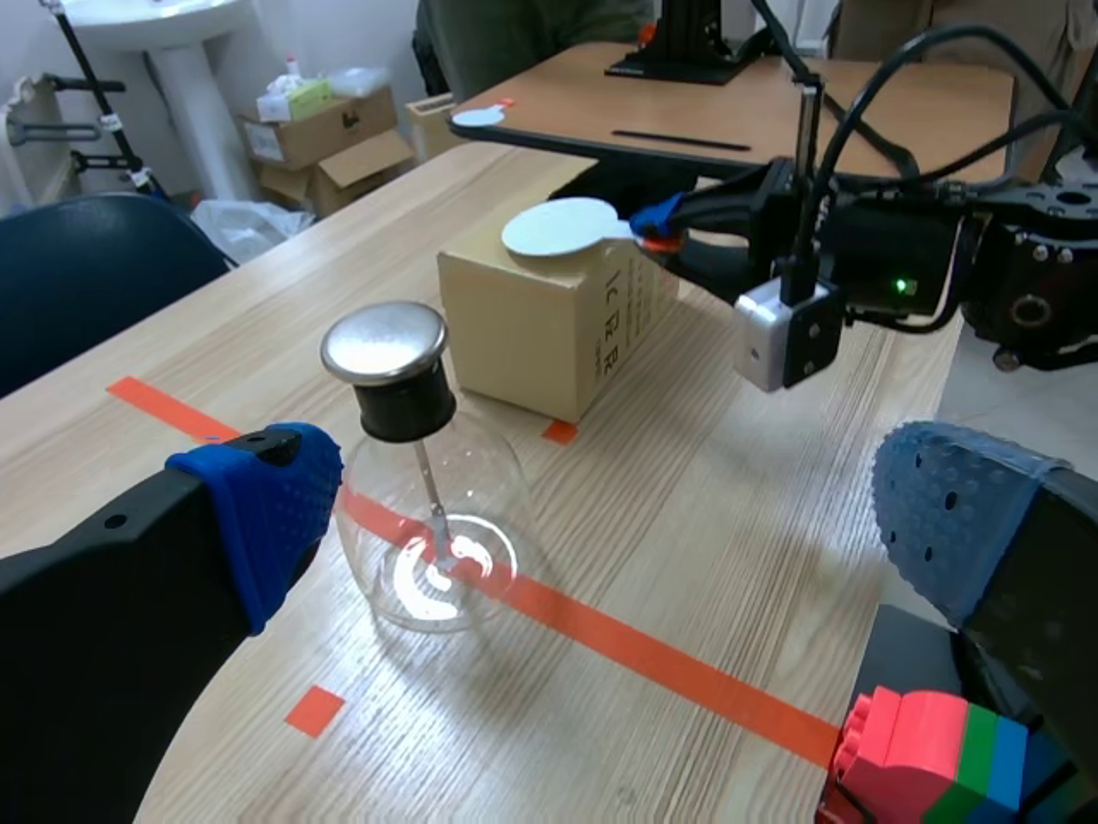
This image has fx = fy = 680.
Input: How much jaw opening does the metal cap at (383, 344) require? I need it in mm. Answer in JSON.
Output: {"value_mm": 47}
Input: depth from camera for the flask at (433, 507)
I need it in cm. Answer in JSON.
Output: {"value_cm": 28.9}
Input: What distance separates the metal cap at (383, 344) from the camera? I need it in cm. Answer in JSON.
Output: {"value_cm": 25.3}
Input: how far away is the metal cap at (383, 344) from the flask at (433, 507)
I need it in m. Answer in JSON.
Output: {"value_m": 0.076}
